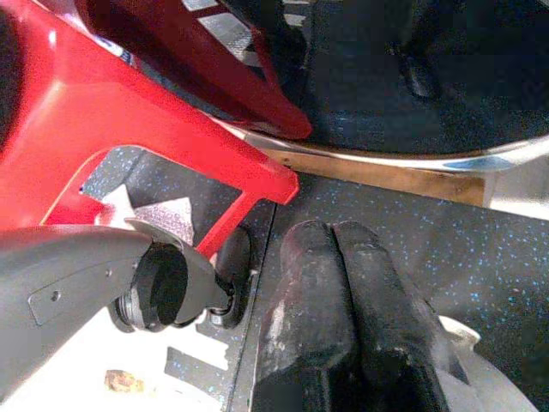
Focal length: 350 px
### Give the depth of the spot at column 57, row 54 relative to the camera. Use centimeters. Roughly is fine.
about 24 cm

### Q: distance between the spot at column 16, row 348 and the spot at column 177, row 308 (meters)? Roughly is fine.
about 0.17 m

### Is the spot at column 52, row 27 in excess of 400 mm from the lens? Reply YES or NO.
NO

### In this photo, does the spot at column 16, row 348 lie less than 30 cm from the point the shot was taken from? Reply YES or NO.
YES

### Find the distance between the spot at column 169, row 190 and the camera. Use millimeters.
about 736 mm

